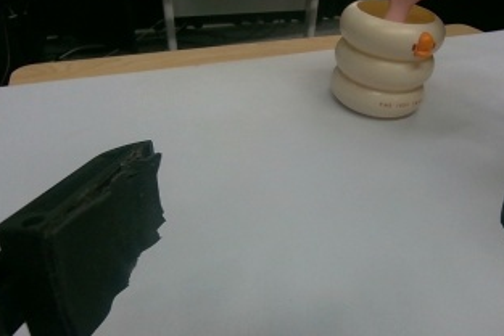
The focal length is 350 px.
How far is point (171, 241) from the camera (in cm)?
22.3
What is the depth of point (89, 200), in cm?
6.4
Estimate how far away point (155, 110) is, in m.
0.340
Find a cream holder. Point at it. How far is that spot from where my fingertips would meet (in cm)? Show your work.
Where the fingertips would meet: at (327, 166), depth ≈ 11.4 cm
Cream holder: at (387, 49), depth ≈ 31.7 cm
Forward = object depth - fingertip depth = 31.7 - 11.4 = 20.3 cm
Right of the fingertips ≈ 7.2 cm
Down from the fingertips ≈ -9.3 cm
Straight-line distance = √(forward² + right² + down²) = √(20.3² + 7.2² + (-9.3)²) = 23.5 cm
